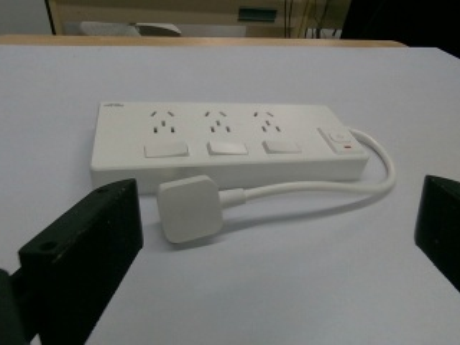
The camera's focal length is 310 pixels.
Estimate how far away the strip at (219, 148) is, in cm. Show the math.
Real size: about 20.6 cm
Edge pixels: (94, 148), (360, 148)
Size in the image = 360 - 94 = 266 px
Depth = focal length * real size / size in the image = 310 * 20.6 / 266 = 24.0 cm
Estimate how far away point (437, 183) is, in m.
0.086
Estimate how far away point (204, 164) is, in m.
0.218
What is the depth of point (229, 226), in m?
0.211
